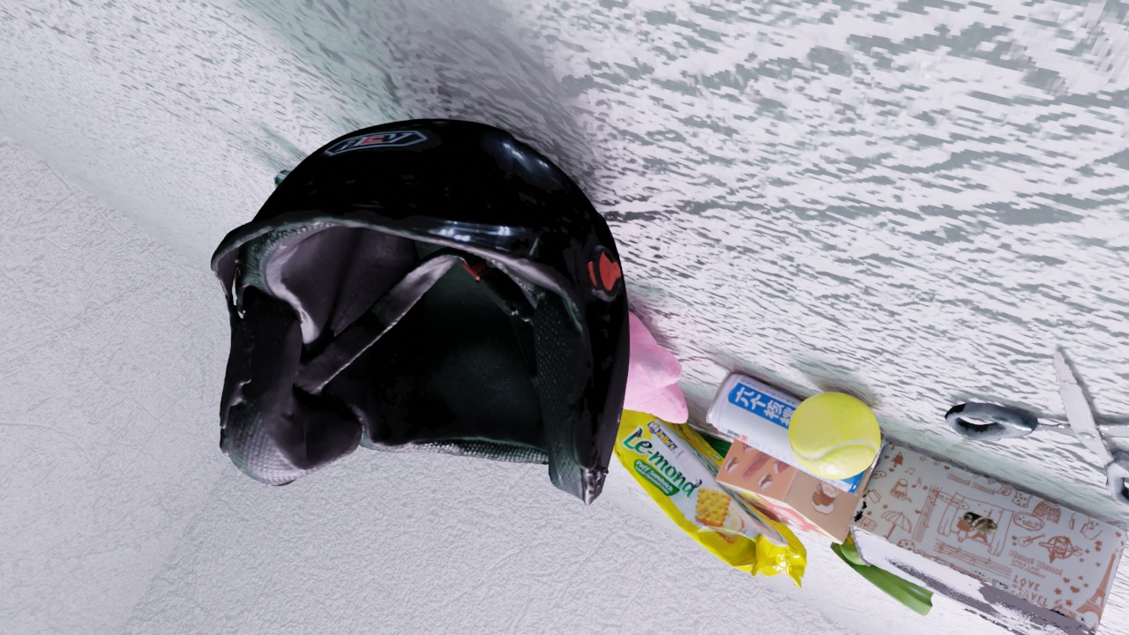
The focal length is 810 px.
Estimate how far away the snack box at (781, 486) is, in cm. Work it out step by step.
Opposite edges: (720, 467), (854, 515)
Physical size ~ 13.6 cm
Apparent size = sqrt((854 - 720)**2 + (515 - 467)**2) = 142 px
Distance = focal length * physical size / apparent size = 810 * 13.6 / 142 = 77.6 cm
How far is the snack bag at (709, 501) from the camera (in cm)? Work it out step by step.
Opposite edges: (632, 410), (796, 586)
Physical size ~ 26.0 cm
Apparent size = sqrt((796 - 632)**2 + (586 - 410)**2) = 241 px
Distance = focal length * physical size / apparent size = 810 * 26.0 / 241 = 87.4 cm
